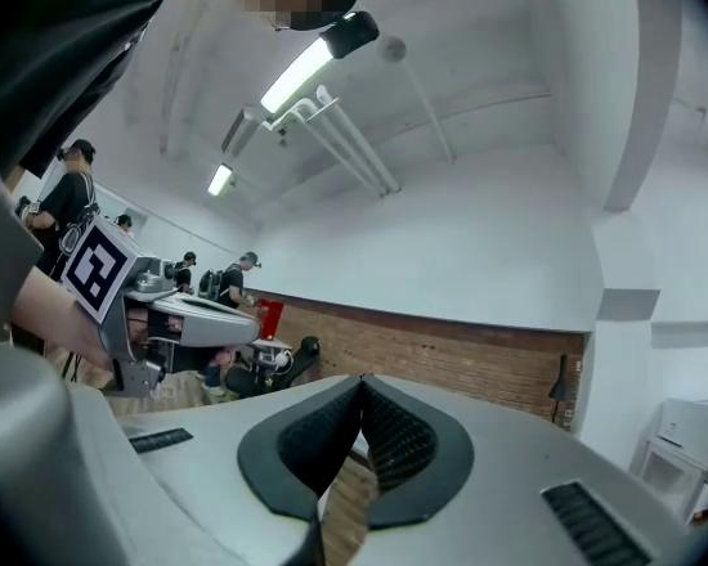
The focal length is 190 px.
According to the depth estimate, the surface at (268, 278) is 3.24 meters from the camera.
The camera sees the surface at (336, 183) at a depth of 2.50 meters.
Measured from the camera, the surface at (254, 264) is 2.53 meters away.
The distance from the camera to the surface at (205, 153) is 2.35 meters.
